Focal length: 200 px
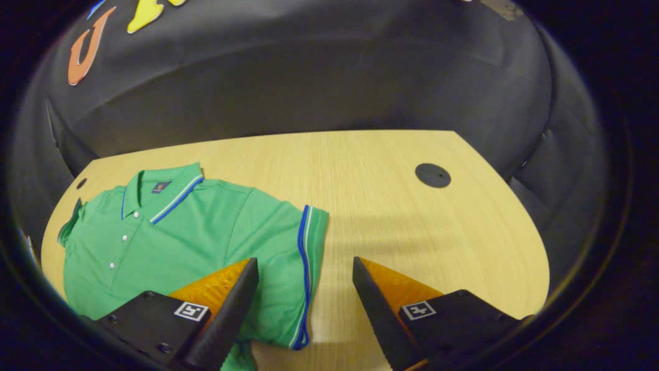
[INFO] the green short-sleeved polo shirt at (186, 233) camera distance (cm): 17.9
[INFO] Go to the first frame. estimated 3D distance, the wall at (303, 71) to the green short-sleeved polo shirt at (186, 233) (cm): 31.3
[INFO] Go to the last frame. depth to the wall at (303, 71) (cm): 26.8
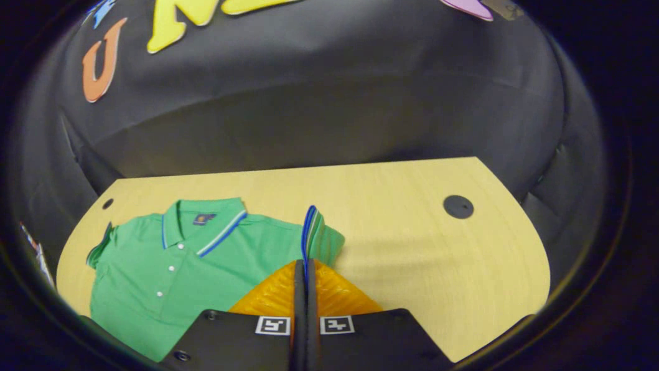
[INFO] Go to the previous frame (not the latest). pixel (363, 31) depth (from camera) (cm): 21.6
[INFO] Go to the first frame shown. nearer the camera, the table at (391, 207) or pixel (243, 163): table at (391, 207)
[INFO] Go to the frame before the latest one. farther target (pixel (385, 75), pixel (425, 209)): pixel (385, 75)
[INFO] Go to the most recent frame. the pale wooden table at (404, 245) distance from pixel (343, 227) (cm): 8.9
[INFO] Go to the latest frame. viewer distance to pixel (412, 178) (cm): 34.4
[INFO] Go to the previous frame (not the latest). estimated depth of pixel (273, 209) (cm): 21.9
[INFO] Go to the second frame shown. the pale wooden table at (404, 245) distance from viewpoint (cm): 23.5
